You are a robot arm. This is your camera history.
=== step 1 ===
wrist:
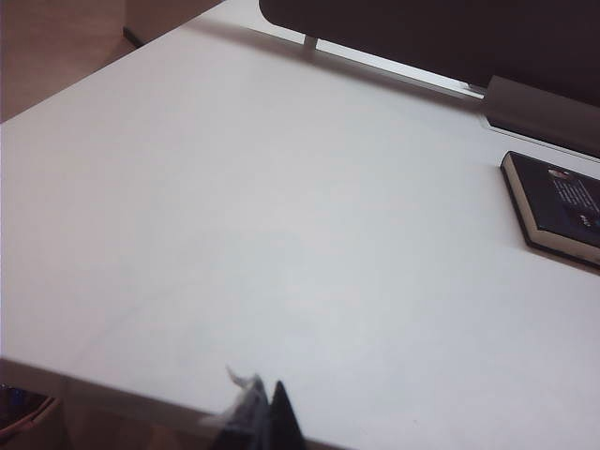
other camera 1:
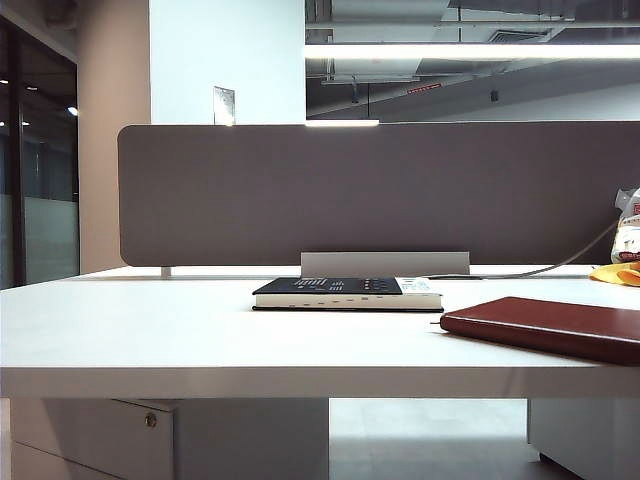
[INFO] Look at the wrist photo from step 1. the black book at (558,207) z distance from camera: 17.4 in
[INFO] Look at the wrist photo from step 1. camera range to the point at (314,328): 10.6 in
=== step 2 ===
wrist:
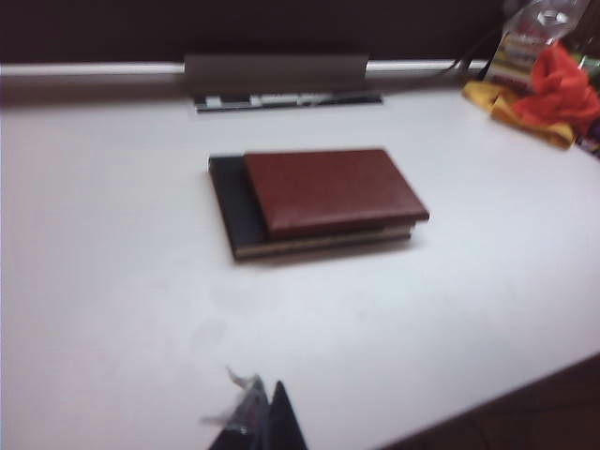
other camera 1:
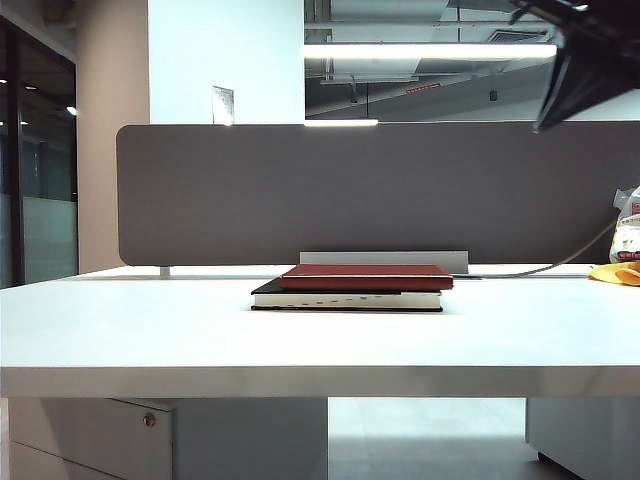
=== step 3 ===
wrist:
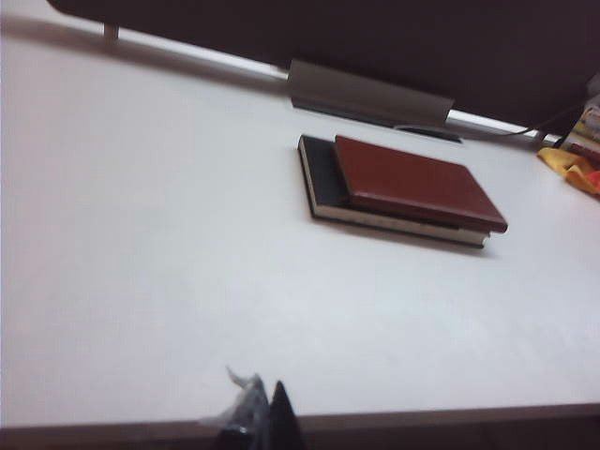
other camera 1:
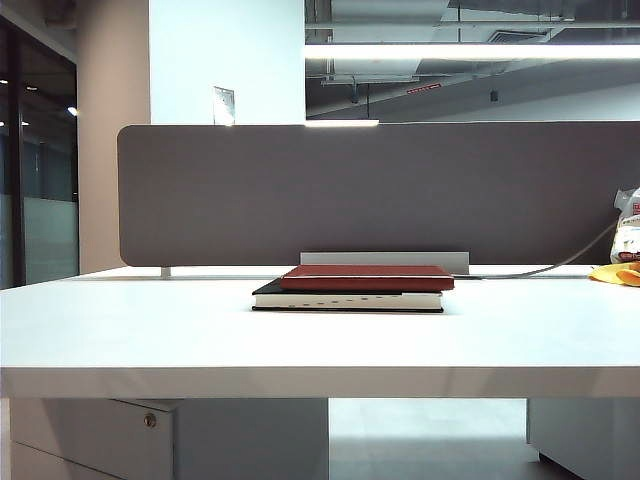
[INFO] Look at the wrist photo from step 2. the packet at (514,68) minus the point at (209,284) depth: 17.8 in
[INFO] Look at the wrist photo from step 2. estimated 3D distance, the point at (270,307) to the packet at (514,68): 31.2 in
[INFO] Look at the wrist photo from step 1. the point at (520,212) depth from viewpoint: 17.8 in
